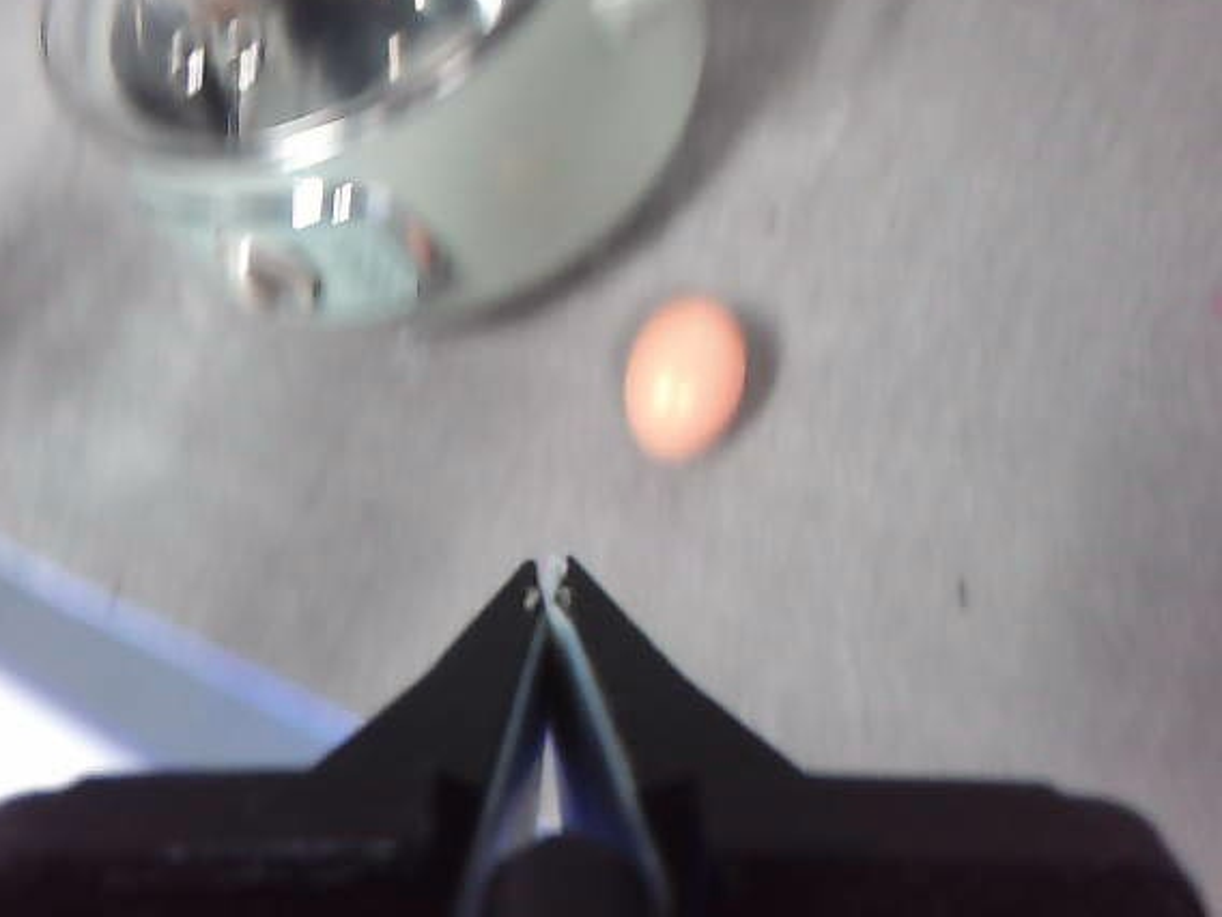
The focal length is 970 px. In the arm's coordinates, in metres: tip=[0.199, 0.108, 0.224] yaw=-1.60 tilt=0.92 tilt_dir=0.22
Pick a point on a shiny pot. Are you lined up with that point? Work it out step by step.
Shiny pot: pixel (388, 97)
Going straight down, the gripper lands at: (749, 797)
Offset right in the picture ≈ -0.077 m
Offset up in the picture ≈ 0.188 m
Picture right, in the arm's axes = (cos(yaw), sin(yaw)) = (cos(-1.60), sin(-1.60)) = (-0.029, -1.000)
Picture up, in the arm's axes = (-sin(yaw), cos(yaw)) = (1.000, -0.029)
Move = offset right × picture right + offset up × picture up = -0.077 × (-0.029, -1.000) + 0.188 × (1.000, -0.029) = (0.190, 0.072) m
Target = tip + move = (0.199, 0.108) + (0.190, 0.072) = (0.389, 0.180) m
Length of the move = √(0.190² + 0.072²) = 0.203 m
Lined up (within 0.02 m)? 0.203 ≥ 0.02, so no
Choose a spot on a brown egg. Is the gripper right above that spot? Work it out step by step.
Brown egg: pixel (689, 358)
Going straight down, the gripper lands at: (749, 797)
Offset right in the picture ≈ -0.002 m
Offset up in the picture ≈ 0.140 m
Picture right, in the arm's axes = (cos(yaw), sin(yaw)) = (cos(-1.60), sin(-1.60)) = (-0.029, -1.000)
Picture up, in the arm's axes = (-sin(yaw), cos(yaw)) = (1.000, -0.029)
Move = offset right × picture right + offset up × picture up = -0.002 × (-0.029, -1.000) + 0.140 × (1.000, -0.029) = (0.140, -0.002) m
Target = tip + move = (0.199, 0.108) + (0.140, -0.002) = (0.339, 0.106) m
Length of the move = √(0.140² + (-0.002)²) = 0.140 m
Lined up (within 0.02 m)? 0.140 ≥ 0.02, so no
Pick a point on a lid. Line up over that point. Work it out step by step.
Lid: pixel (229, 18)
Going straight down, the gripper lands at: (749, 797)
Offset right in the picture ≈ -0.198 m
Offset up in the picture ≈ 0.331 m
Picture right, in the arm's axes = (cos(yaw), sin(yaw)) = (cos(-1.60), sin(-1.60)) = (-0.029, -1.000)
Picture up, in the arm's axes = (-sin(yaw), cos(yaw)) = (1.000, -0.029)
Move = offset right × picture right + offset up × picture up = -0.198 × (-0.029, -1.000) + 0.331 × (1.000, -0.029) = (0.337, 0.188) m
Target = tip + move = (0.199, 0.108) + (0.337, 0.188) = (0.536, 0.296) m
Length of the move = √(0.337² + 0.188²) = 0.386 m
Lined up before moving (within 0.02 m)? 0.386 ≥ 0.02, so no
